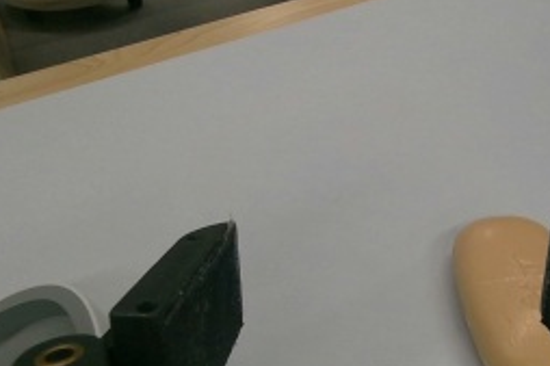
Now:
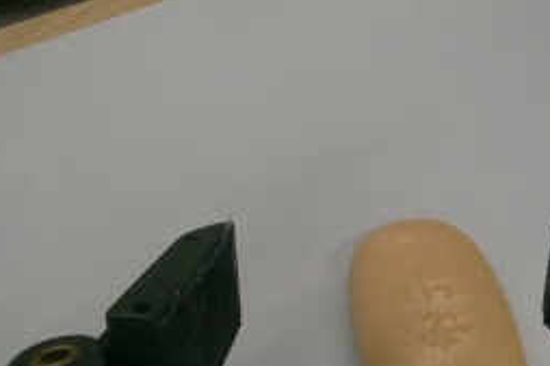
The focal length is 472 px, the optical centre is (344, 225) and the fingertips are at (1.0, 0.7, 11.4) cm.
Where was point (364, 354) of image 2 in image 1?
[471, 313]
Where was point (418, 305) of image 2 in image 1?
[517, 278]
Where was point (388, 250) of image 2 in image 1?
[488, 236]
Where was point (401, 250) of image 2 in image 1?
[498, 237]
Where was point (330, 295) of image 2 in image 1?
[433, 273]
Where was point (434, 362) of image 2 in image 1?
[534, 320]
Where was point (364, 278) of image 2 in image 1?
[469, 257]
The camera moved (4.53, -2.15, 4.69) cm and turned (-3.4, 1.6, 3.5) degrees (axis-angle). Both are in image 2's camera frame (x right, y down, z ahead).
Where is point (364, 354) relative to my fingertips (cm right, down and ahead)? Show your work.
In image 1: (471, 313)
Lens distortion: small
Without the rotation = (471, 313) rotated by (3.4, -1.6, -3.5) degrees = (460, 276)
Parallax in x = 460 - 364 = 96 px
Pixels from centre = 460 - 344 = 116 px
Depth = (focal length × move right - pixels from centre × move ahead) / parallax = (472 × 4.53 - 116 × 4.69) / 96 = (2138.16 - 544.04) / 96 = 1594.12 / 96 = 16.6 cm
Right of the camera = (x - centre x) × depth / focal length = (364 - 344) × 16.6 / 472 = 0.7 cm
Down from the camera = (y - centre y) × depth / focal length = (354 - 225) × 16.6 / 472 = 4.5 cm
From the fingertips = (right, down, depth) - fingertips = (0.7, 4.5, 16.6) - (1.0, 0.7, 11.4) = (-0.3, 3.8, 5.2) cm
Would closing now pinch that exact spot? no
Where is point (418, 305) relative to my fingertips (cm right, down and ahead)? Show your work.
In image 1: (517, 278)
Lens distortion: small
Without the rotation = (517, 278) rotated by (3.4, -1.6, -3.5) degrees = (504, 239)
Parallax in x = 504 - 418 = 86 px
Pixels from centre = 504 - 344 = 160 px
Depth = (focal length × move right - pixels from centre × move ahead) / parallax = (472 × 4.53 - 160 × 4.69) / 86 = (2138.16 - 750.4) / 86 = 1387.76 / 86 = 16.1 cm
Right of the camera = (x - centre x) × depth / focal length = (418 - 344) × 16.1 / 472 = 2.5 cm
Down from the camera = (y - centre y) × depth / focal length = (305 - 225) × 16.1 / 472 = 2.7 cm
From the fingertips = (right, down, depth) - fingertips = (2.5, 2.7, 16.1) - (1.0, 0.7, 11.4) = (1.5, 2.0, 4.7) cm
Would closing now pinch that exact spot? no
